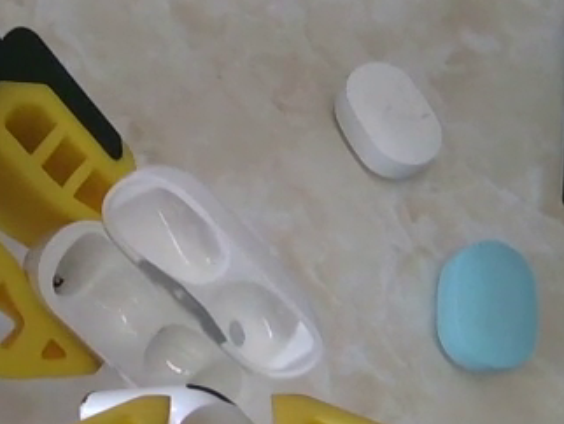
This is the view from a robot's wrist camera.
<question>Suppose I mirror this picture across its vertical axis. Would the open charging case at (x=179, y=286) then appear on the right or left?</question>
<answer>right</answer>
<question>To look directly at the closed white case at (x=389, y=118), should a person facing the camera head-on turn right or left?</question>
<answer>left</answer>
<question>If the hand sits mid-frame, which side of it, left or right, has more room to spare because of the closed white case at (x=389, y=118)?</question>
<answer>left</answer>
